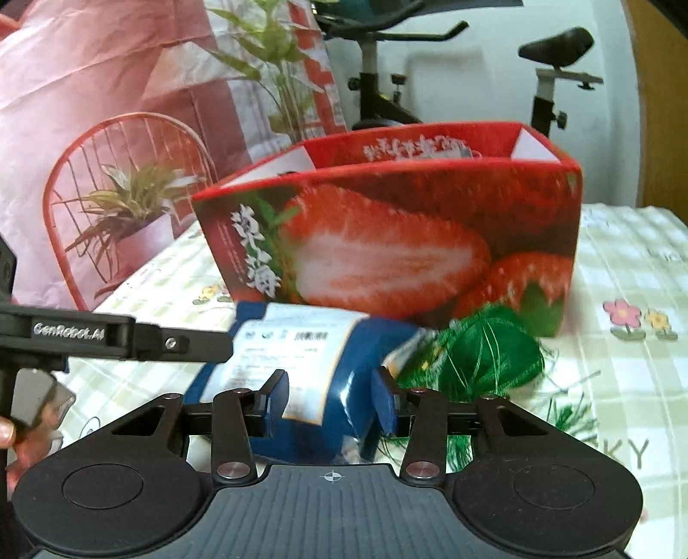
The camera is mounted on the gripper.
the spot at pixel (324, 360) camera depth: 18.0 cm
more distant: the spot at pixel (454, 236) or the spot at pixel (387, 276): the spot at pixel (387, 276)
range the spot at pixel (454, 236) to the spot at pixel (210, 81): 72.8 cm
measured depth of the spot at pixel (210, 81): 59.7 cm
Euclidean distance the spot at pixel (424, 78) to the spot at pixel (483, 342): 127.3 cm
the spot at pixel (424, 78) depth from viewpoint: 100.8 cm
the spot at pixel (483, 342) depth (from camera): 15.4 cm
